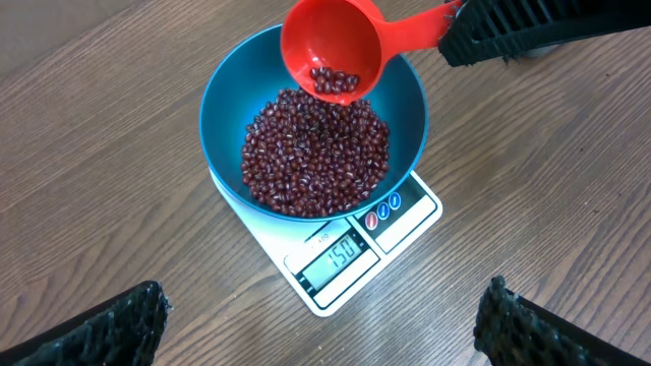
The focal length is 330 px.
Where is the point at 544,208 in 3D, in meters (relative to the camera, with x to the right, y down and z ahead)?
(0.211, 0.024, 0.317)

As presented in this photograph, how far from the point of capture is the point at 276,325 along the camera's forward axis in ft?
0.950

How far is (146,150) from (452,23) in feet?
1.044

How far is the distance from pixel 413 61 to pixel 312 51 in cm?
21.0

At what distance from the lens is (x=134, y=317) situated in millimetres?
81

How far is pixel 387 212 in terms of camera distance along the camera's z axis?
30.2 centimetres

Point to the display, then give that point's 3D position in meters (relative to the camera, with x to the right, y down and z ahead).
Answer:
(337,257), at (0.009, 0.065, 0.291)

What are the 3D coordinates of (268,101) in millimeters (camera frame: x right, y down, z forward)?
(-55, -77, 308)

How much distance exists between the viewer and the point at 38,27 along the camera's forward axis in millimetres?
373

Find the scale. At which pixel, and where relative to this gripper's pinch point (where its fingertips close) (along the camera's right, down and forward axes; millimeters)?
[407, 220], offset (74, -1, 205)

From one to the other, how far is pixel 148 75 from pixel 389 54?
0.319 m

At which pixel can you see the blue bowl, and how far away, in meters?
[219,112], 0.270 meters

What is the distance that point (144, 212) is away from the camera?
32.6 centimetres

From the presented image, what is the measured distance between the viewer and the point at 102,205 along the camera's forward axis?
0.330 meters

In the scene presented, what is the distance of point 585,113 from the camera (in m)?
0.349

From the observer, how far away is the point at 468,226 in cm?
31.3

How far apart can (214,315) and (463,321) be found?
0.722ft

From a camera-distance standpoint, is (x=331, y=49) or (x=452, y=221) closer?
(x=331, y=49)

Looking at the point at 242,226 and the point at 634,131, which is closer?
the point at 242,226

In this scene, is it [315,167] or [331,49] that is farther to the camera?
[315,167]

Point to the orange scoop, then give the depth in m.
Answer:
(330, 41), 0.197 m
